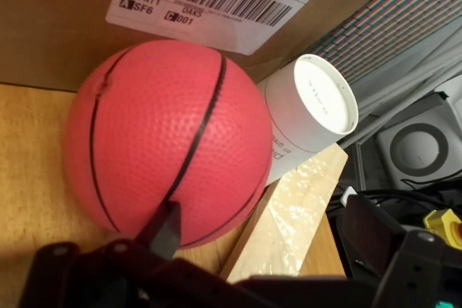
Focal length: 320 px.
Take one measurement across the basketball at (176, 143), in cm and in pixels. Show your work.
True size ≈ 10.7 cm
Endpoints: (68, 120), (271, 164)
Size in pixels = √((271 - 68)² + (164 - 120)²) = 208 px
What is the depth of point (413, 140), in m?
2.10
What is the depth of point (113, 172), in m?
0.14
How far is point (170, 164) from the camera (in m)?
0.14
